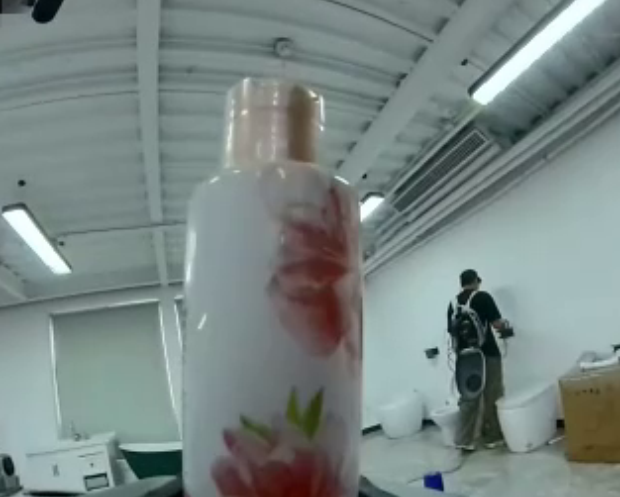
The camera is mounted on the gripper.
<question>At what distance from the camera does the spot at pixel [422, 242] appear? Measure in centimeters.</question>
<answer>Looks like 416.5 cm.</answer>
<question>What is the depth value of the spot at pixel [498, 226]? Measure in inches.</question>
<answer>About 126.9 in from the camera.</answer>
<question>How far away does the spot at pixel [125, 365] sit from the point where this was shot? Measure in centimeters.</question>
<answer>Roughly 325.6 cm.</answer>
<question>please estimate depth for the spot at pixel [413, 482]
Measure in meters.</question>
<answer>The spot at pixel [413, 482] sits about 2.045 m away.</answer>
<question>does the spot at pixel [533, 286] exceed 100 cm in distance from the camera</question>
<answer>yes</answer>
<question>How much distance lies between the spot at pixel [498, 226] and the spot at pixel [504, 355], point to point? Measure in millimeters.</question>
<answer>Approximately 1426 mm.</answer>
